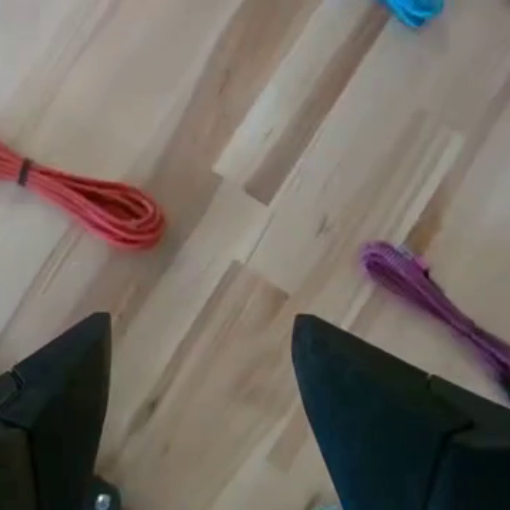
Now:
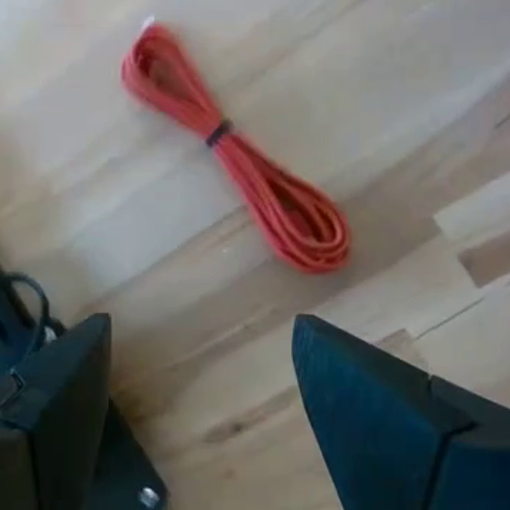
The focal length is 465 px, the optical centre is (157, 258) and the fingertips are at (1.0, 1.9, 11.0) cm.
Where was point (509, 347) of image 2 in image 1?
[308, 238]
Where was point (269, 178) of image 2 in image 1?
[80, 189]
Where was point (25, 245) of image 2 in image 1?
out of view
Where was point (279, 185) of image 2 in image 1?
[90, 191]
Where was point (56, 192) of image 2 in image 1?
out of view
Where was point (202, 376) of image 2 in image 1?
[111, 371]
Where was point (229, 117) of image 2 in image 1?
[28, 157]
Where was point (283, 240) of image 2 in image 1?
[111, 231]
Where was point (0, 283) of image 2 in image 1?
out of view
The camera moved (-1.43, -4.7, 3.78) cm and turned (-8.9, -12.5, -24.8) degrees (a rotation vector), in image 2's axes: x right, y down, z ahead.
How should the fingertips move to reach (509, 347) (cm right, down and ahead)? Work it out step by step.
Same point in image 1: (308, 238)
Lens distortion: small
With the camera's turn undone = (308, 238) rotated by (8.9, 12.5, 24.8) degrees = (439, 257)
Disparity in y = 257 − 347 = -90 px
Pixels from centre = 257 − 258 = -1 px
Depth = (focal length × move down − pixels from centre × move ahead) / disparity = (465 × (-4.7) − (-1) × 3.78) / (-90) = (-2185.5 − (-3.78)) / (-90) = -2181.72 / (-90) = 24.2 cm
Right of the camera ≈ 18.6 cm
Down from the camera ≈ 4.7 cm
Offset = (right, down, depth) − fingertips = (18.6, 4.7, 24.2) − (1.0, 1.9, 11.0) = (17.6, 2.8, 13.2) cm
Between the fingers? no
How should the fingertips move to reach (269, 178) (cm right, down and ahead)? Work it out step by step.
Same point in image 1: (80, 189)
Lens distortion: small
With the camera's turn undone = (80, 189) rotated by (8.9, 12.5, 24.8) degrees = (231, 110)
Disparity in y = 110 − 178 = -68 px
Pixels from centre = 110 − 258 = -148 px
Depth = (focal length × move down − pixels from centre × move ahead) / disparity = (465 × (-4.7) − (-148) × 3.78) / (-68) = (-2185.5 − (-559.44)) / (-68) = -1626.06 / (-68) = 23.9 cm
Right of the camera = (x − centre x) × depth / focal length = (269 − 157) × 23.9 / 465 = 5.8 cm
Down from the camera = (y − centre y) × depth / focal length = (178 − 258) × 23.9 / 465 = -4.1 cm
Offset = (right, down, depth) − fingertips = (5.8, -4.1, 23.9) − (1.0, 1.9, 11.0) = (4.8, -6.0, 12.9) cm
Between the fingers? no
